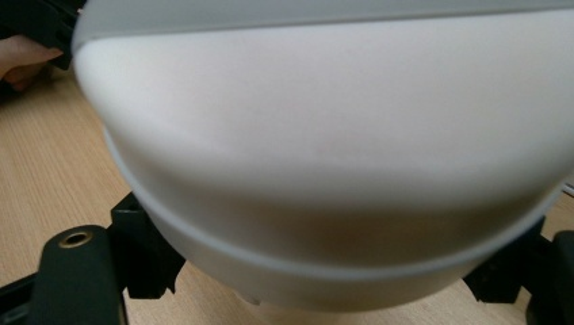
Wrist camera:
how about the surface at 456,310, is it farther than 0.1 m from the camera
Write 1 for yes and 0 for no. 1
How much larger is the depth of the surface at 71,56 than that of the surface at 62,252 in m? Reply in plain English. The surface at 71,56 sits 0.17 m further back.
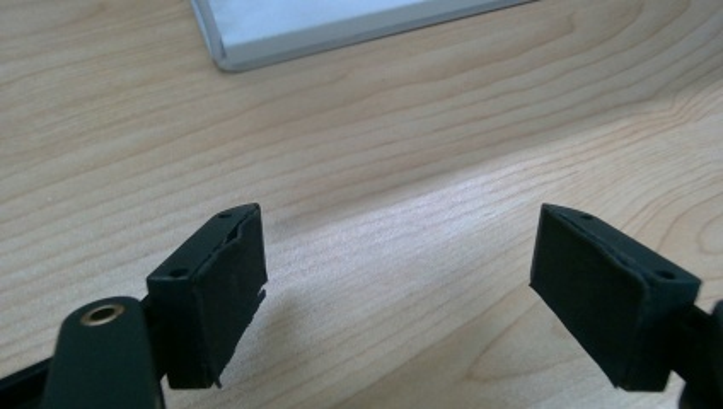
how about the surface at 109,57, is it farther than 0.1 m from the camera
Write 1 for yes and 0 for no. 1
How much larger is the depth of the surface at 104,111 than that of the surface at 137,380 in m? Reply in plain English. The surface at 104,111 sits 0.10 m further back.
